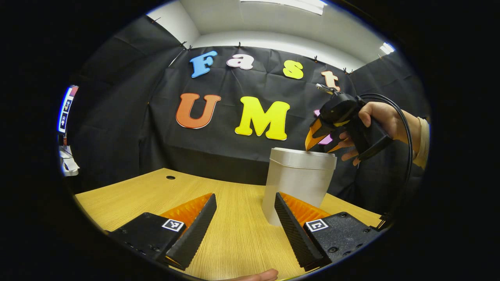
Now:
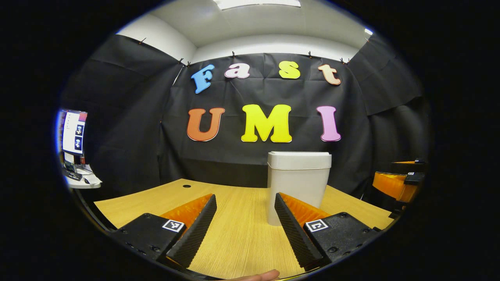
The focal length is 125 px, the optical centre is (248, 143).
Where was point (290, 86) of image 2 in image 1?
[291, 85]
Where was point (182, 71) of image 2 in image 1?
[181, 54]
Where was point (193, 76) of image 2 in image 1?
[192, 60]
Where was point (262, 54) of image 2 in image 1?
[269, 49]
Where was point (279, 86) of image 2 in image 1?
[281, 83]
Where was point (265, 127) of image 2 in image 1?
[261, 121]
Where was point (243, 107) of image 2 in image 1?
[242, 99]
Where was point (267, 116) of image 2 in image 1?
[265, 111]
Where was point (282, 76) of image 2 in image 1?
[285, 74]
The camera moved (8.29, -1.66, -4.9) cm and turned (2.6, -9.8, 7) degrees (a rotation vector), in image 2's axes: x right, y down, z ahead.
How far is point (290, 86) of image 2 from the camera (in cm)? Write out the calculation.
In image 1: (291, 85)
Lens distortion: too large to triangulate
Depth by eye ≈ 84.0 cm
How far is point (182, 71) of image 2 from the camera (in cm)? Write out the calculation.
In image 1: (181, 54)
Lens distortion: too large to triangulate
Depth by eye ≈ 96.0 cm
